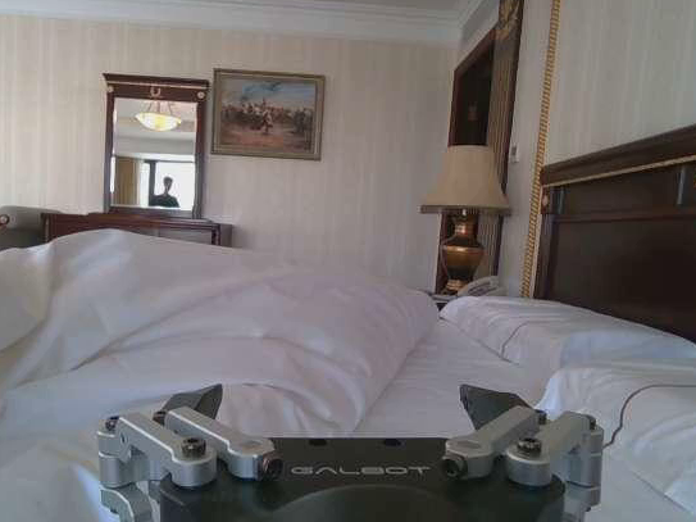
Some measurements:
Tell which is farther away: the spot at (x=81, y=84) or the spot at (x=249, y=291).

spot at (x=81, y=84)

Judging from the image, how far is the spot at (x=81, y=84) from the spot at (x=173, y=169) in feet?

2.9

How far would I have to move to get from the spot at (x=453, y=63) to the spot at (x=249, y=291) in a straight line in feet?

11.5

